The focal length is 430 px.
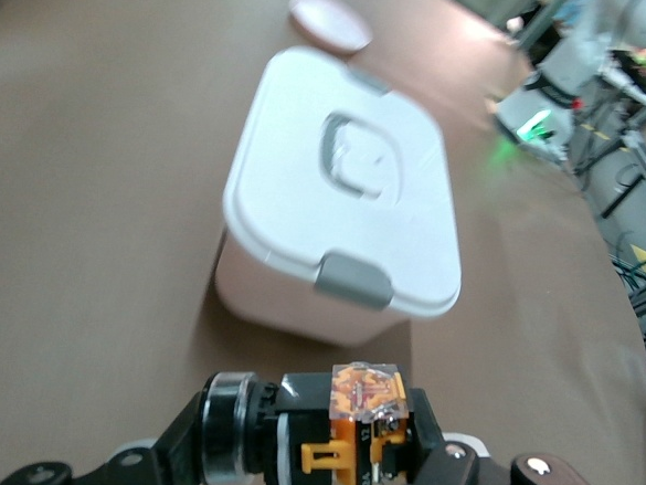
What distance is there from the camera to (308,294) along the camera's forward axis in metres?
0.37

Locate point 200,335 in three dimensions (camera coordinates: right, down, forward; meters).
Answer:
(-0.121, 0.092, 0.428)

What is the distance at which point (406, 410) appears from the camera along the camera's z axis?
0.413ft

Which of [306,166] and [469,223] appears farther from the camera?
[469,223]

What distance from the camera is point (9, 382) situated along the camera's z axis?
340 mm

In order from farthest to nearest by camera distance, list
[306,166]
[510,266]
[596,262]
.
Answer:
[596,262], [510,266], [306,166]

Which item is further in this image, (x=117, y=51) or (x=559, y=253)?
(x=559, y=253)

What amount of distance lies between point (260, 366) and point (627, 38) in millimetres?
980

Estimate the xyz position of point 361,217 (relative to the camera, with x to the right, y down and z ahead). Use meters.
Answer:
(0.036, -0.023, 0.395)

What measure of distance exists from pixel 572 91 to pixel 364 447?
1113mm

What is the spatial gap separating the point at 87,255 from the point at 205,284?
116 millimetres

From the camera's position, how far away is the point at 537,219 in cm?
87.3

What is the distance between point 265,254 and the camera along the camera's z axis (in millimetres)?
336

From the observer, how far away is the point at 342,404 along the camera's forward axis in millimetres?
127

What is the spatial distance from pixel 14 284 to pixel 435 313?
0.37 meters

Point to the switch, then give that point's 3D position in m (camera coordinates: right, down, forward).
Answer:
(360, 419), at (0.011, 0.050, 0.121)

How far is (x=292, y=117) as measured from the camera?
1.417ft

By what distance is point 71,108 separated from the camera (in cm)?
51.1
